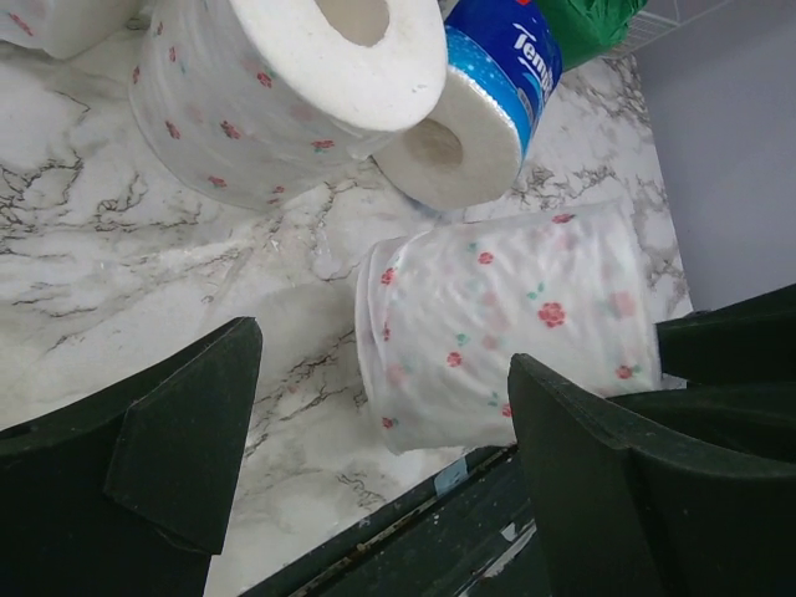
How long is a straight line from the fingertips to the white paper towel roll at (62, 27)? Roughly is fine.

7 inches

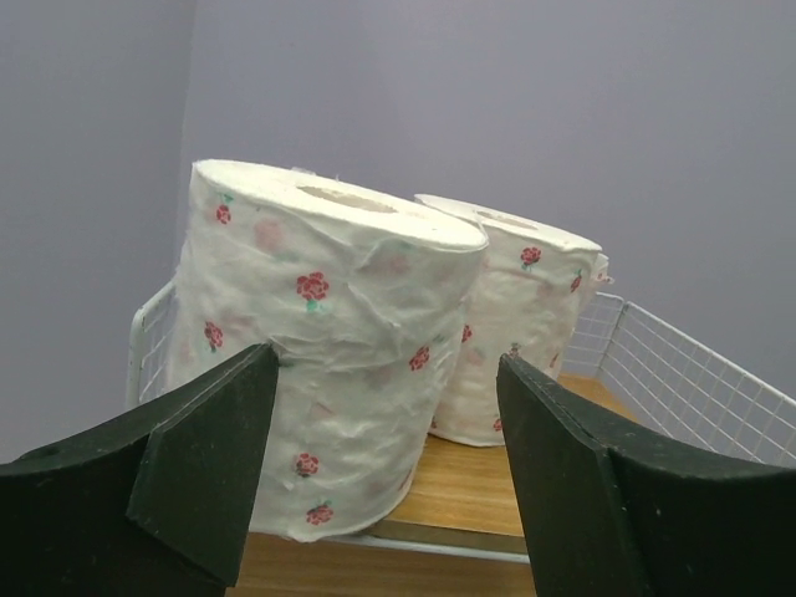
How long is a straight line from the fingertips to the white paper towel roll at (535, 285)? Roughly is fine.

5 inches

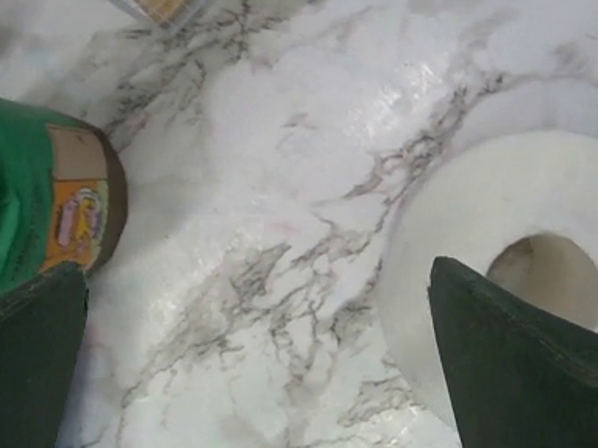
How long is a straight line from the fingertips to the white paper towel roll at (562, 216)? Roughly is fine.

4 inches

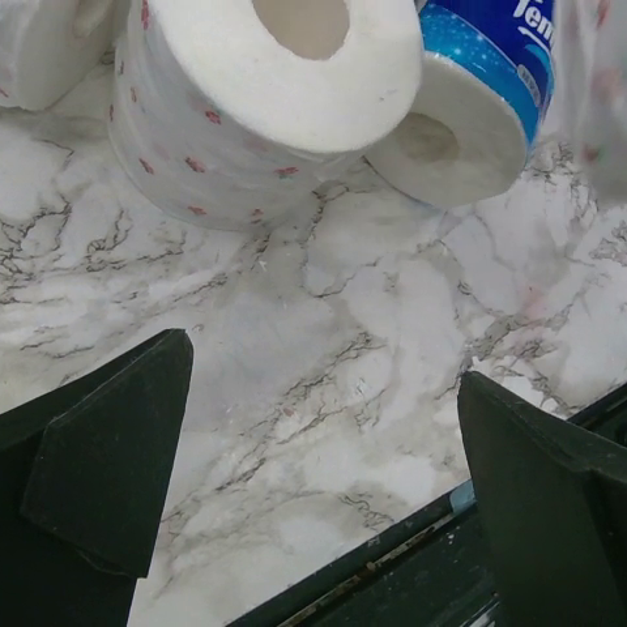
How long is a straight line from the fingertips to the white paper towel roll at (248, 101)? Roughly is fine.

4 inches

